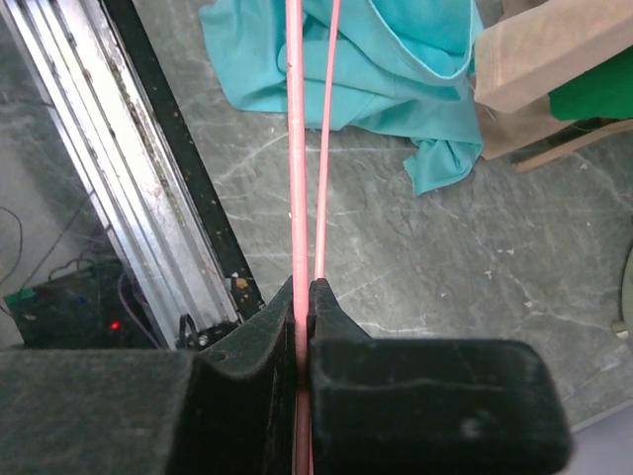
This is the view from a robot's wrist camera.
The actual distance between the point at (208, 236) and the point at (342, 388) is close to 462 mm.
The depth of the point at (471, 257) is 501 mm.
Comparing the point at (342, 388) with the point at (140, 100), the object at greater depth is the point at (140, 100).
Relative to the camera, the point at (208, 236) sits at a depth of 478 mm.
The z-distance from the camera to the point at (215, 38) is 429 mm.
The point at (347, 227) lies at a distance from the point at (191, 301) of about 209 mm.
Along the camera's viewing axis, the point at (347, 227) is 479 mm out.
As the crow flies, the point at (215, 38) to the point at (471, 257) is 405 mm.
